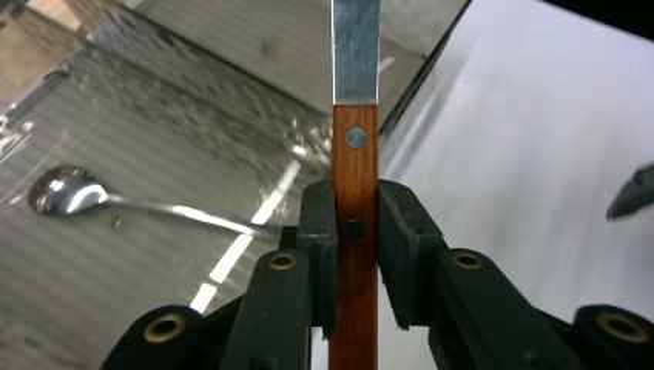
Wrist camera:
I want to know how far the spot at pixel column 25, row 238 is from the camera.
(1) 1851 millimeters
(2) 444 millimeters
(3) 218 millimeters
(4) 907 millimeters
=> (3)
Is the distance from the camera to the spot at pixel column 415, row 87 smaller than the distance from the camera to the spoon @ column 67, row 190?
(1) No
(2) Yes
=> (2)
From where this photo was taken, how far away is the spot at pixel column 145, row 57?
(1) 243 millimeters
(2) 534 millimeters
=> (1)
